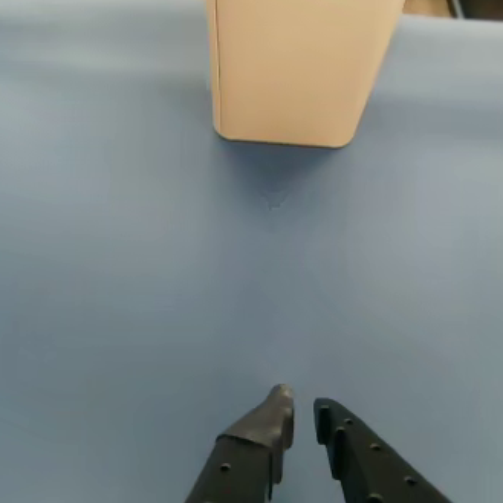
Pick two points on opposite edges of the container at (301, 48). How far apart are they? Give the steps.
Real size ≈ 7.4 cm
Edges: (208, 21), (396, 21)
Size in pixels = 396 - 208 = 188 px
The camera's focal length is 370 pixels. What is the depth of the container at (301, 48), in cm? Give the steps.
Distance = focal length * real size / size in pixels = 370 * 7.4 / 188 = 14.6 cm
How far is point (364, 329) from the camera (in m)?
0.16
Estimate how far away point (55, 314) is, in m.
0.16
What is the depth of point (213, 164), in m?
0.20
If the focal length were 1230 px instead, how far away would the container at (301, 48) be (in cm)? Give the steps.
Distance = focal length * real size / size in pixels = 1230 * 7.4 / 188 = 48.4 cm
